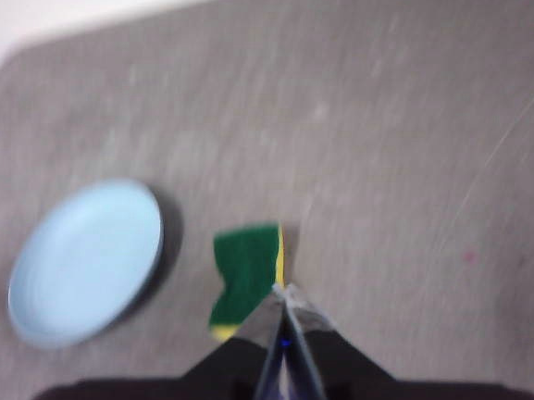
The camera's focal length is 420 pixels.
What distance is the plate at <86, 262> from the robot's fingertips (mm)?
I'd put it at 422 mm.
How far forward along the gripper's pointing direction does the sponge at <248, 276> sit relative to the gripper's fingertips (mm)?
Something like 209 mm.
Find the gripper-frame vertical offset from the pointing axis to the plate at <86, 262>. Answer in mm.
The TCP, moving up or down in the end effector's frame to center on the plate at <86, 262>, needs to go 151 mm down.
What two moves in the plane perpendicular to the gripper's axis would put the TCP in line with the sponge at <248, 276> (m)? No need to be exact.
You'd move 0.03 m to the left and 0.11 m down.
